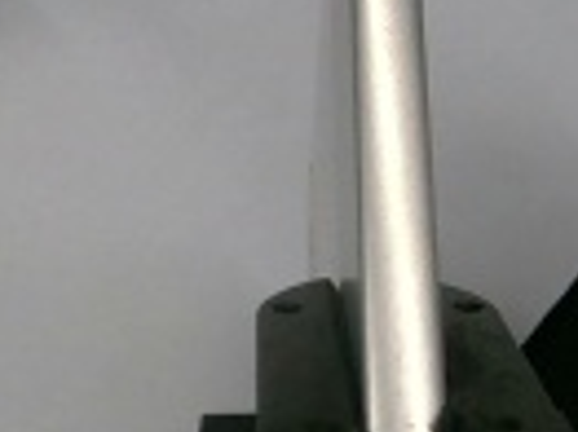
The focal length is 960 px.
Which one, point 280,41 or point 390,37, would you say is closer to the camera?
point 390,37

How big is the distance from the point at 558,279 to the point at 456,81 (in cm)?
7.2

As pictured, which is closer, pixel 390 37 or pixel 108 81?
pixel 390 37

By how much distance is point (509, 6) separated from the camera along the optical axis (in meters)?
0.32

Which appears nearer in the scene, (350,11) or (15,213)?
(350,11)

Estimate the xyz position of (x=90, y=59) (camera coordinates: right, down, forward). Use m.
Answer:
(-0.066, -0.051, 0.324)

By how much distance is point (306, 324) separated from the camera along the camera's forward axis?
10.1 cm

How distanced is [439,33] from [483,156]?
1.81 inches

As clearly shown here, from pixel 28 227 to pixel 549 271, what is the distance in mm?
159

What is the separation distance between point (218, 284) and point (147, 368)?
3.2cm

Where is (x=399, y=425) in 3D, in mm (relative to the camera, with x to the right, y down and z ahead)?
(9, 17, 79)

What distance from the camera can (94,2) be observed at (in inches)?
13.10

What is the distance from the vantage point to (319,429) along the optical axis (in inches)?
3.09

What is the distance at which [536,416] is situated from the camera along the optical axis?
0.260 feet

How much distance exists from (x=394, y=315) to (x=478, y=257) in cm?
20.5

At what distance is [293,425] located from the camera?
0.258 feet

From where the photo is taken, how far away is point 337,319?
103mm

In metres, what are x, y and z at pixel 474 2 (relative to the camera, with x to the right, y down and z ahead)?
(0.060, -0.069, 0.317)

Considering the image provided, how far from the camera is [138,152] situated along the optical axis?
308mm

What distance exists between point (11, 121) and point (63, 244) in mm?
49

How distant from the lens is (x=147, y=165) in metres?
0.30
